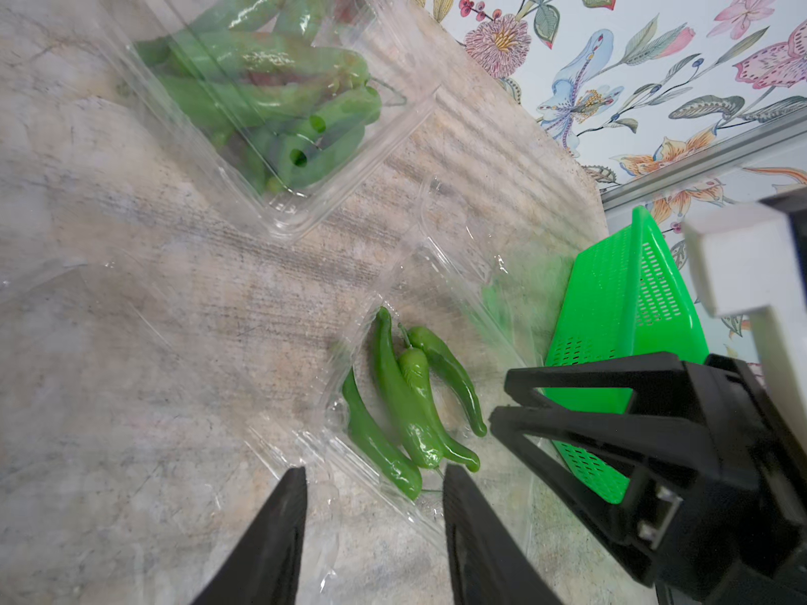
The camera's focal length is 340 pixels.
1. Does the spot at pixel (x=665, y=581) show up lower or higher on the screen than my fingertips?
lower
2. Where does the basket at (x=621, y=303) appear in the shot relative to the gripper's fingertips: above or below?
above
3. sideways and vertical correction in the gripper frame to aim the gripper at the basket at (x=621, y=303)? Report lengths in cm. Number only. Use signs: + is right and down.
+24.1, +7.1
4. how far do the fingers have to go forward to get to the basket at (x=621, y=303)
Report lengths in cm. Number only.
23.3
